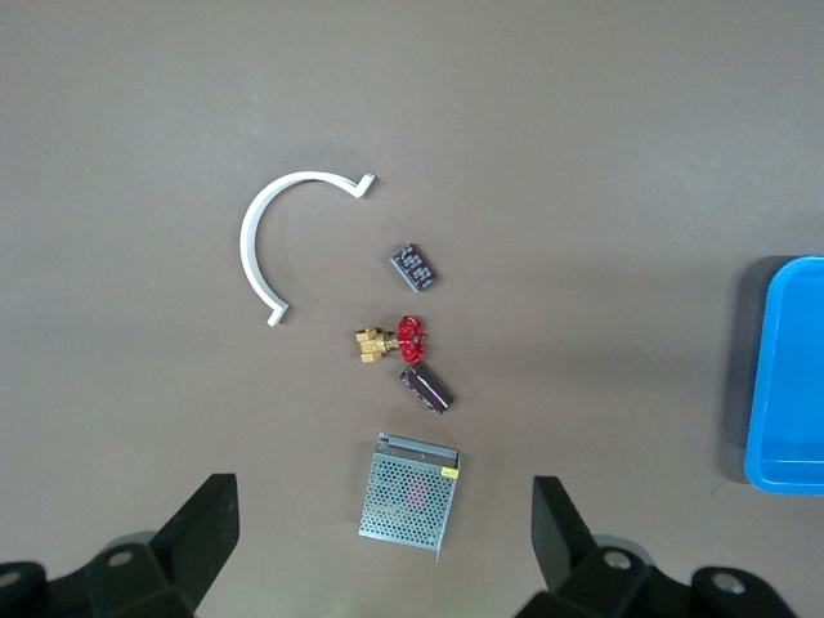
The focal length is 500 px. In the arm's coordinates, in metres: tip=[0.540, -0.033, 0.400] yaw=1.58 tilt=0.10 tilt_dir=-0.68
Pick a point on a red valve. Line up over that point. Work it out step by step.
Red valve: pixel (410, 328)
Spot straight below the gripper: (430, 309)
Gap right in the image ≈ -0.021 m
Gap up in the image ≈ -0.016 m
Image right, in the arm's axes = (cos(yaw), sin(yaw)) = (cos(1.58), sin(1.58)) = (-0.009, 1.000)
Image up, in the arm's axes = (-sin(yaw), cos(yaw)) = (-1.000, -0.009)
Move = gap right × image right + gap up × image up = -0.021 × (-0.009, 1.000) + (-0.016) × (-1.000, -0.009) = (0.016, -0.021) m
New position = tip + move = (0.540, -0.033) + (0.016, -0.021) = (0.556, -0.054) m
Distance to move = √(0.016² + (-0.021)²) = 0.026 m
Lined up before moving (within 0.02 m)? 0.026 ≥ 0.02, so no
